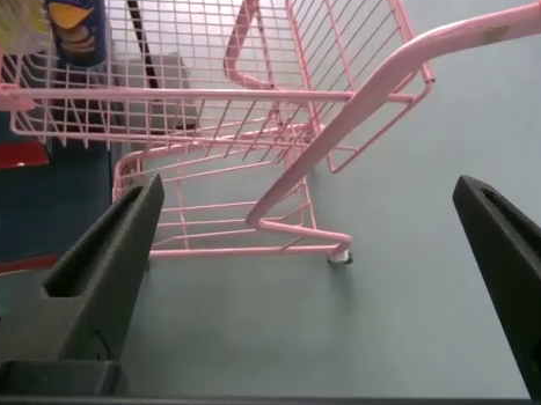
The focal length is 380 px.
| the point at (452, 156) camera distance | 4.3 feet. |
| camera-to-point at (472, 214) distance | 0.4 feet. |
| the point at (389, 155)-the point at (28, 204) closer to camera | The point at (28, 204). |
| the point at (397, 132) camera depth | 4.3 feet. |
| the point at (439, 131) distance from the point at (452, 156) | 0.3 feet. |
